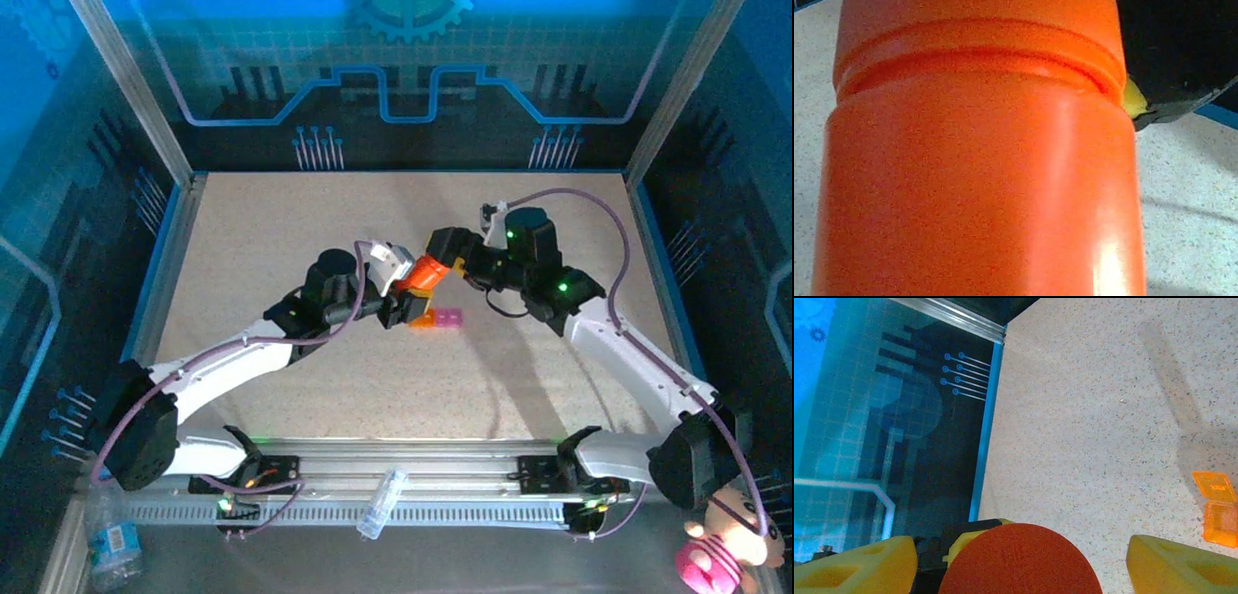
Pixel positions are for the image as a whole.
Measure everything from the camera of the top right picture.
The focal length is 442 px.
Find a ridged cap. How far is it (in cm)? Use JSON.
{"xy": [978, 1], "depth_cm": 5.6}
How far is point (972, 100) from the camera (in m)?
0.053
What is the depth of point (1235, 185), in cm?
47.9
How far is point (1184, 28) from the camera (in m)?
0.124
